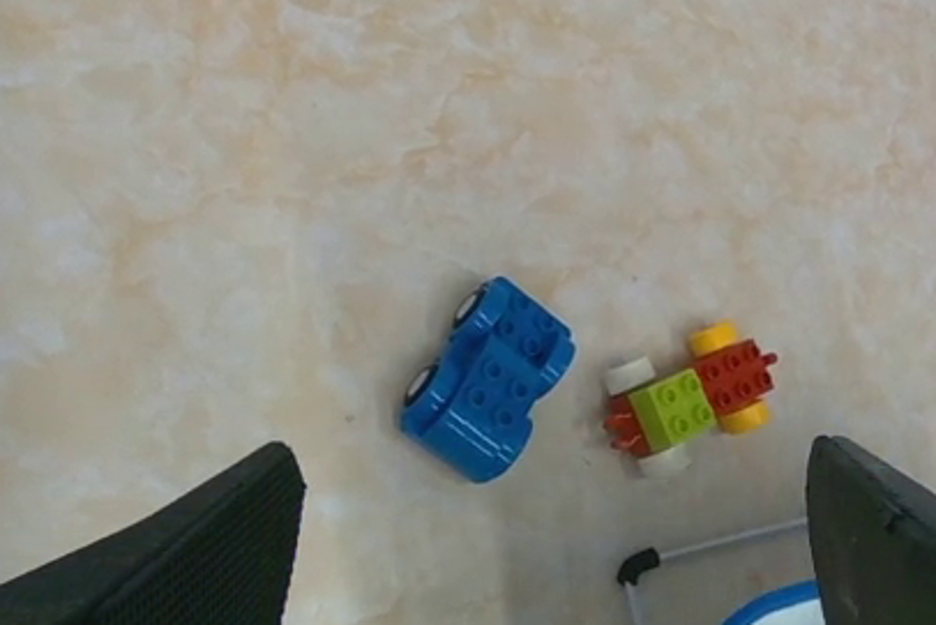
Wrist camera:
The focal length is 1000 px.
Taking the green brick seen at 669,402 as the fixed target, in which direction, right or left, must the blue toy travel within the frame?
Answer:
right
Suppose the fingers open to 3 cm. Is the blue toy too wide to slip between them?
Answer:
yes
